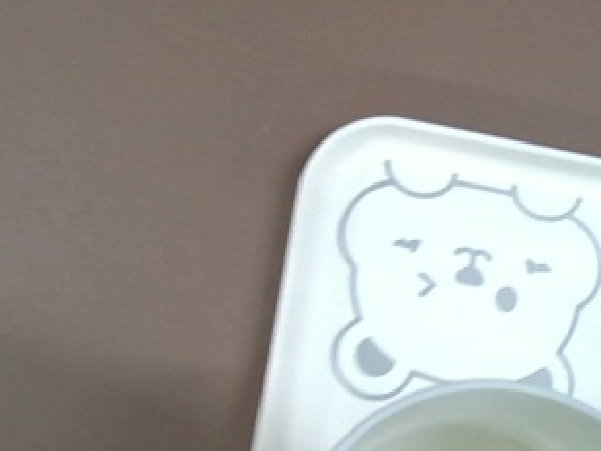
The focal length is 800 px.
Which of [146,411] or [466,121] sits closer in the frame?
[146,411]

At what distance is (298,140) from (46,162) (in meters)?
0.09

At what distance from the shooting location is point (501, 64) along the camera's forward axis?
12.42 inches

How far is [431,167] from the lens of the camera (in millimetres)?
304

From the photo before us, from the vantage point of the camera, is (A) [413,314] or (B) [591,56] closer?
(A) [413,314]

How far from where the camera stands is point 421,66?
0.31 m

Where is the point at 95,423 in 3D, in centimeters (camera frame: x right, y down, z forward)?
(-7.4, 7.2, 28.7)

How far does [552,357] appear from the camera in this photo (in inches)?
11.66

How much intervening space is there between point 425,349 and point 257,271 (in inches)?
2.73

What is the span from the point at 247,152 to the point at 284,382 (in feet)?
0.29

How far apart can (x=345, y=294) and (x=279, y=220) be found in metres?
0.04

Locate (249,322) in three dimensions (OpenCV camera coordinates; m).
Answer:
(-0.019, 0.036, 0.295)

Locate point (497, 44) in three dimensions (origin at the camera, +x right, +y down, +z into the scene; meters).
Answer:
(0.078, -0.071, 0.317)

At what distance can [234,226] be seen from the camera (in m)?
0.30

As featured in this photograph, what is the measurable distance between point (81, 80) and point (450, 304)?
0.16 metres

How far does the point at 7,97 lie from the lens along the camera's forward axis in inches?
11.95

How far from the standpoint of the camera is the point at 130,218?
0.30m

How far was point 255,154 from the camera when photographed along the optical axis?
0.30m

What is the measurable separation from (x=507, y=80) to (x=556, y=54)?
23mm

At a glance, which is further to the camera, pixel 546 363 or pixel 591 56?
pixel 591 56

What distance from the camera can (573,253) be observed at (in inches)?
11.90
